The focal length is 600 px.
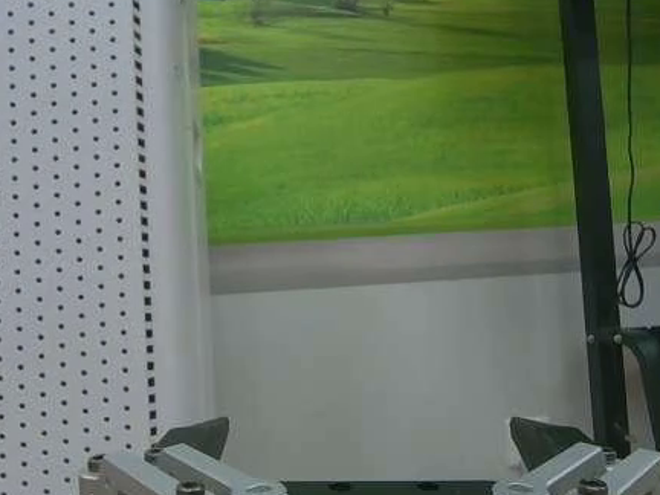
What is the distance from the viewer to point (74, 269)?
0.511 m

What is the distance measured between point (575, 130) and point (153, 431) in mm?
815

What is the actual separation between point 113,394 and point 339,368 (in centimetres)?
58.4

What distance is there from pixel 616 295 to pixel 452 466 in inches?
15.87

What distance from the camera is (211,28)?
1100 mm

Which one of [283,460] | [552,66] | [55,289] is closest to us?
[55,289]

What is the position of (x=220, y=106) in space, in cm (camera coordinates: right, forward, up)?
(-19.1, 108.4, 24.7)

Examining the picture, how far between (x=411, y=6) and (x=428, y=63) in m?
0.110

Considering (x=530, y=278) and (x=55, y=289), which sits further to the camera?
(x=530, y=278)

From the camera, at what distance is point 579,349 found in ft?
3.538

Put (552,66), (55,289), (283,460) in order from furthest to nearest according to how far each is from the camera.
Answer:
(552,66) > (283,460) > (55,289)

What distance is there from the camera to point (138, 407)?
1.645ft

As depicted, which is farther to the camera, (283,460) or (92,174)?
(283,460)

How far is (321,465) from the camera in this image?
1.019 metres

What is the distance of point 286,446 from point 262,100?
61.1 centimetres

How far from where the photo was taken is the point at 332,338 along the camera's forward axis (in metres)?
1.048

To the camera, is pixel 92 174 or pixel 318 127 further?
pixel 318 127

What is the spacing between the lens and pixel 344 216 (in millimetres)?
1076

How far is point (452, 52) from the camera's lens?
1130 mm

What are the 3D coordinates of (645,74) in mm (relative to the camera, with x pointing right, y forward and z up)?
(602, 1153, 330)

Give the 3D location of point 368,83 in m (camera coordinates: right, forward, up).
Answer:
(0.072, 1.110, 0.295)

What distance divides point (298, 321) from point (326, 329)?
1.97 inches

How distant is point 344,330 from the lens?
105.1cm
